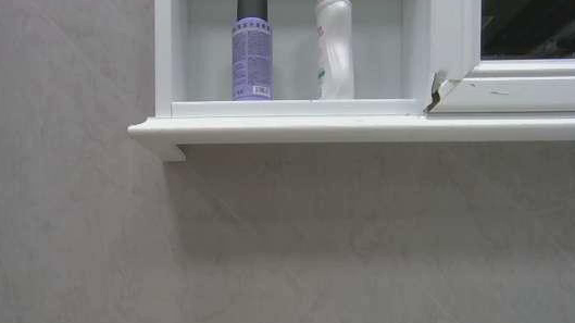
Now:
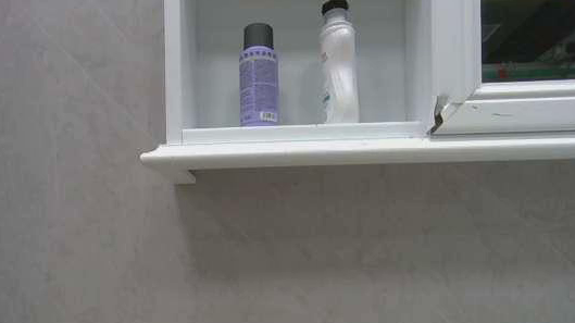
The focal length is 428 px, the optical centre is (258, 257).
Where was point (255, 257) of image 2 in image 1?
[246, 237]
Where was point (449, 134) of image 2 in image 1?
[446, 112]
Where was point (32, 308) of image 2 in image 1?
[14, 287]
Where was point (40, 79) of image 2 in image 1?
[24, 49]
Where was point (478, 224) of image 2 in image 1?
[472, 207]
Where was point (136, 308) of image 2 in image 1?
[122, 288]
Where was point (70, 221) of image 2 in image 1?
[54, 198]
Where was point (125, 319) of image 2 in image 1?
[111, 299]
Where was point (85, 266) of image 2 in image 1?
[70, 245]
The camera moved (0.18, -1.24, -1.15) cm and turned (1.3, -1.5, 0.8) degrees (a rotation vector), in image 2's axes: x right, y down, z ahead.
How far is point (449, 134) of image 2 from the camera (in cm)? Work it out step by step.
Match in image 1: (446, 112)
Lens distortion: small
Without the rotation = (446, 112) rotated by (-1.3, 1.5, -0.8) degrees = (456, 118)
Disparity in y = 118 - 134 = -16 px
Pixels from centre = 118 - 257 = -139 px
Depth = (focal length × move down - pixels from centre × move ahead) / disparity = (428 × (-1.24) - (-139) × (-1.15)) / (-16) = (-530.72 - 159.85) / (-16) = -690.57 / (-16) = 43.2 cm
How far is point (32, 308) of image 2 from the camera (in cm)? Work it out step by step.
Match in image 1: (14, 287)
Lens distortion: small
Without the rotation = (14, 287) rotated by (-1.3, 1.5, -0.8) degrees = (29, 300)
Disparity in y = 300 - 308 = -8 px, too small to triangulate
Depth ≈ 57.7 cm
